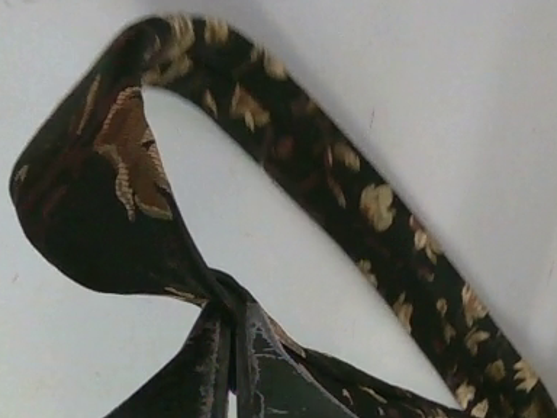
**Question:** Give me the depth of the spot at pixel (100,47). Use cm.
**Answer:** 23cm

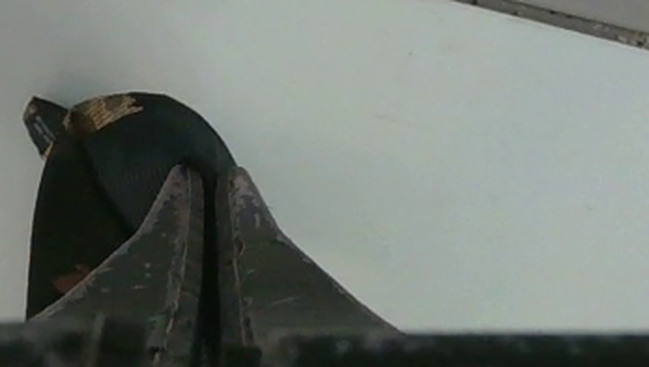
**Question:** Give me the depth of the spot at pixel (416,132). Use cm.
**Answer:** 32cm

